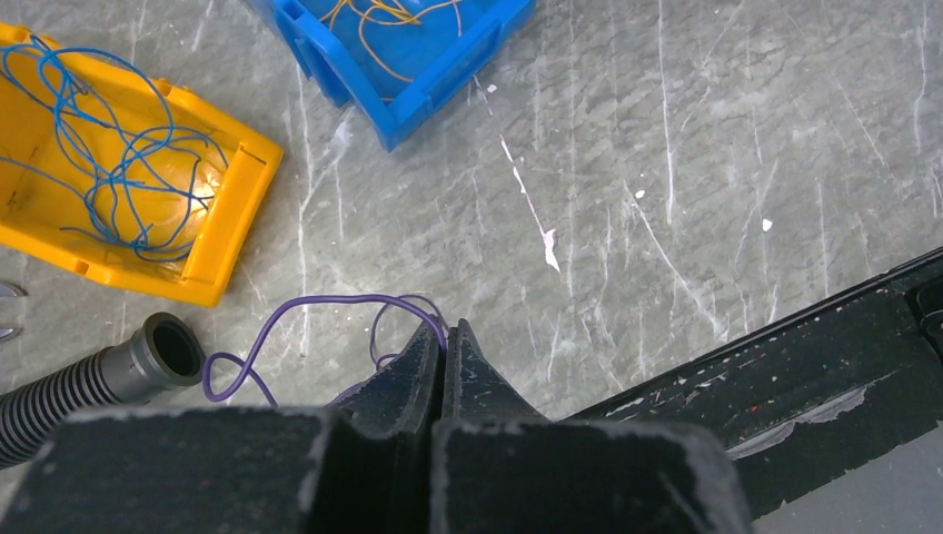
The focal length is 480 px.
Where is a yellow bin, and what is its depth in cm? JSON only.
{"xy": [228, 217], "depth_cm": 31.6}
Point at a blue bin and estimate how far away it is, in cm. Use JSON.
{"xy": [367, 95], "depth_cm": 28.5}
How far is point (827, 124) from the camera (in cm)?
39.3
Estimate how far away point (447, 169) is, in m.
0.368
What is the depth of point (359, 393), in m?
0.085
